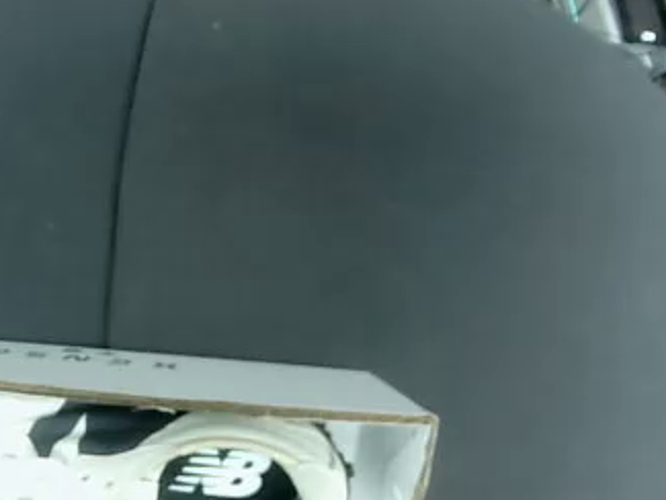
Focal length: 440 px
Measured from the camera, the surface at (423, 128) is 32 cm away.
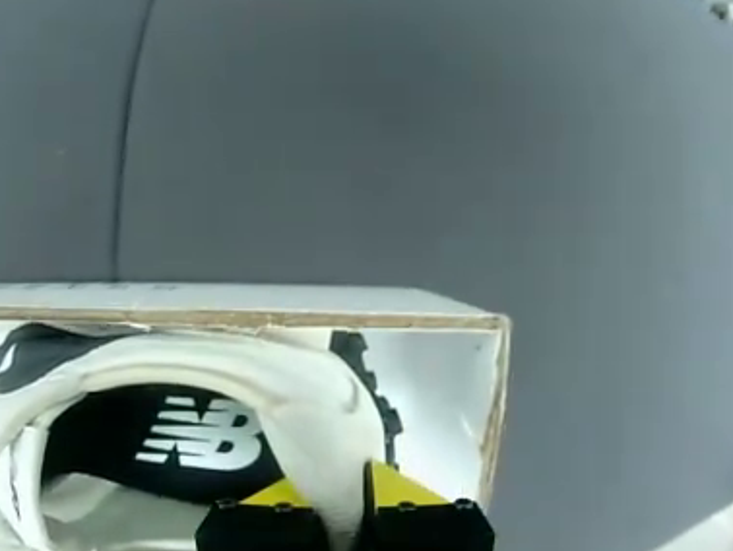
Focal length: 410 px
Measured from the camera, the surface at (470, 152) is 24 cm away.
